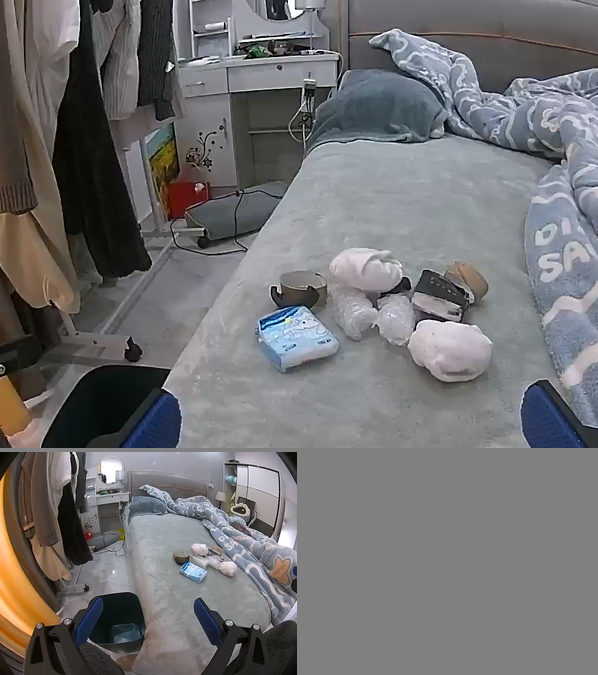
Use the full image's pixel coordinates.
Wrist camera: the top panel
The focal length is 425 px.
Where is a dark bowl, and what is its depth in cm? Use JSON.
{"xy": [101, 407], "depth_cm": 57.7}
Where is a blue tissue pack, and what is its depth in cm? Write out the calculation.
Position in the image: (297, 339)
Edge pixels: (261, 348), (324, 326)
Size in the image = √((324 − 261)² + (348 − 326)²) = 67 px
Actual size ≈ 6.1 cm
Depth = focal length × actual size / size in the image = 425 × 6.1 / 67 = 38.7 cm
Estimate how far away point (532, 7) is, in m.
1.593
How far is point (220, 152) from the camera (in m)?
1.831
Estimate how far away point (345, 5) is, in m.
1.652
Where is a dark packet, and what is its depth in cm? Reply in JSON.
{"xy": [439, 296], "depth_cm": 40.9}
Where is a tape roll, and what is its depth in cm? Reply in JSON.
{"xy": [468, 278], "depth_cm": 42.7}
